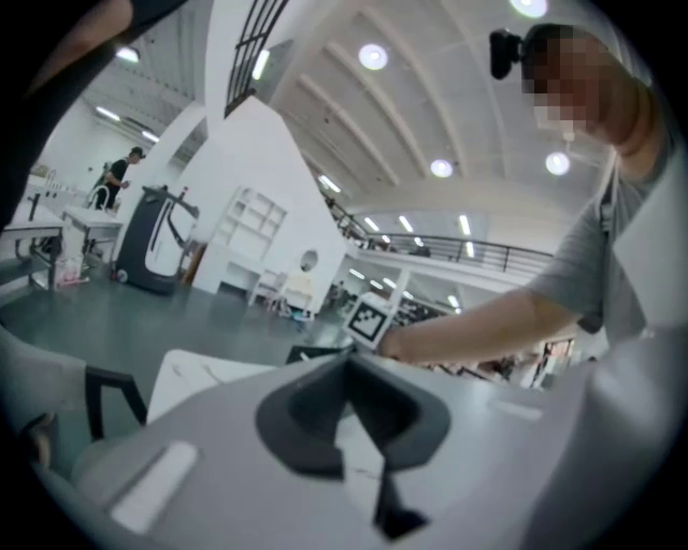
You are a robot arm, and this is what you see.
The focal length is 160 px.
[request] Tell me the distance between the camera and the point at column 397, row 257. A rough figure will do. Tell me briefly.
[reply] About 17 feet from the camera.
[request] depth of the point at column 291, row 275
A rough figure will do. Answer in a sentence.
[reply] The camera is 11 feet from the point at column 291, row 275.
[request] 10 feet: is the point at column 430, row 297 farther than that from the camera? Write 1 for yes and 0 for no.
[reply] 1
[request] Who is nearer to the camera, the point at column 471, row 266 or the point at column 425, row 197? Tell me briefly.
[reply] Should be the point at column 471, row 266.
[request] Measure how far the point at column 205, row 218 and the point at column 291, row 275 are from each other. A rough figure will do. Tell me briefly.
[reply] Best guess: 6 feet.
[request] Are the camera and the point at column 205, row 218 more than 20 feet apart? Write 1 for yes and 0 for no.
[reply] 0
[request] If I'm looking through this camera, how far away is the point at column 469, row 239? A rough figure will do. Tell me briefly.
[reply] Around 20 feet.
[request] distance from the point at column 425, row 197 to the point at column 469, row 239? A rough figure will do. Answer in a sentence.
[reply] My estimate is 10 feet.
